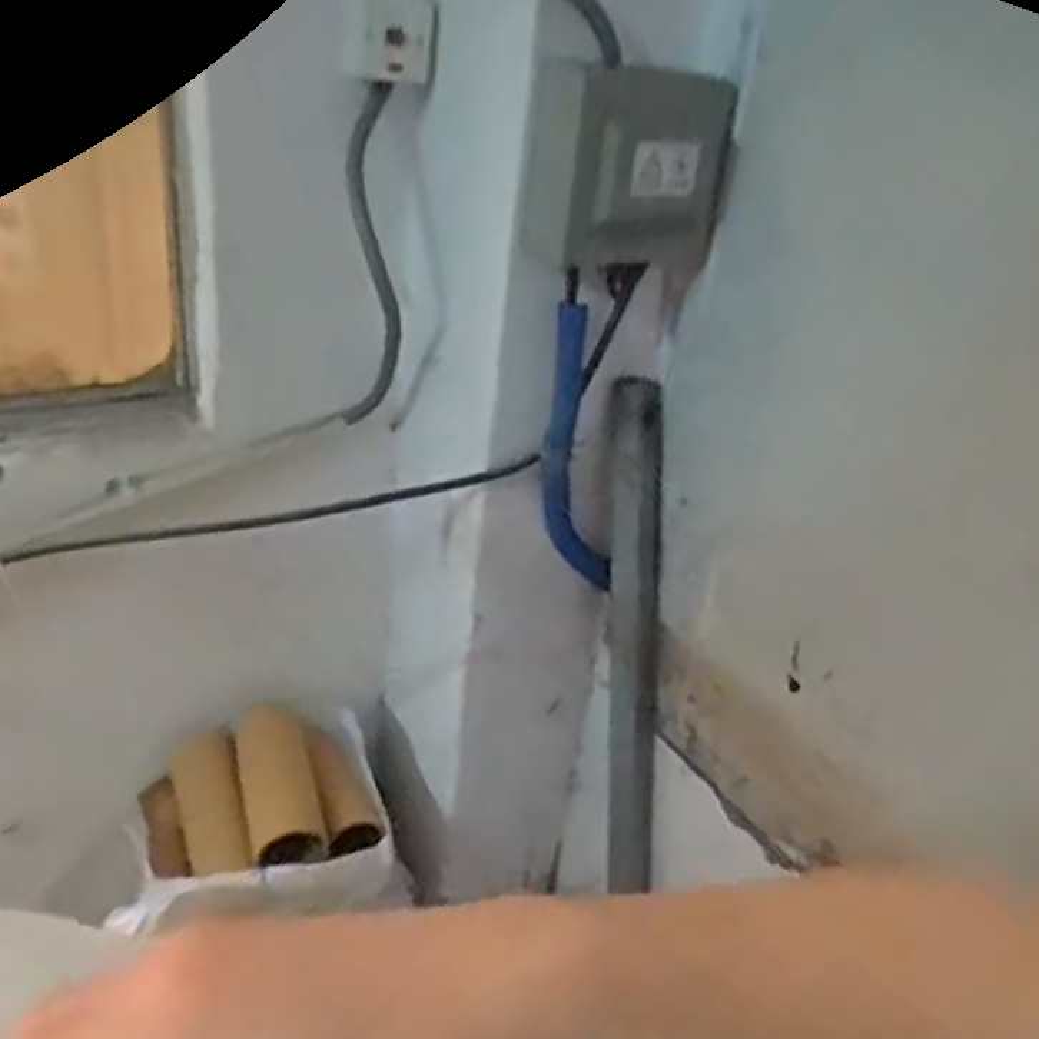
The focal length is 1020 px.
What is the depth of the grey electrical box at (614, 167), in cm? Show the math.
Edge pixels: (621, 65), (595, 271)
Real size: about 20.8 cm
Apparent size = sqrt((621 - 595)^2 + (271 - 65)^2) = 208 px
Depth = focal length * real size / apparent size = 1020 * 20.8 / 208 = 102.0 cm
